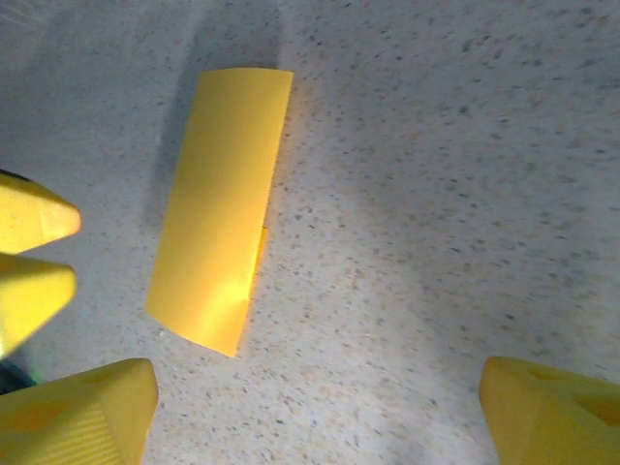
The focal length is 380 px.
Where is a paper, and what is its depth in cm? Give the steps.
Pixel: (209, 244)
Endpoints: (189, 339), (248, 68)
Size in the image = √((248 - 189)² + (339 - 68)²) = 277 px
Actual size ≈ 19.0 cm
Distance from the camera = focal length × actual size / size in the image = 380 × 19.0 / 277 = 26.1 cm
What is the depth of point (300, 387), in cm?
23.3
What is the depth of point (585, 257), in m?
0.155
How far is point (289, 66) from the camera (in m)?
0.248
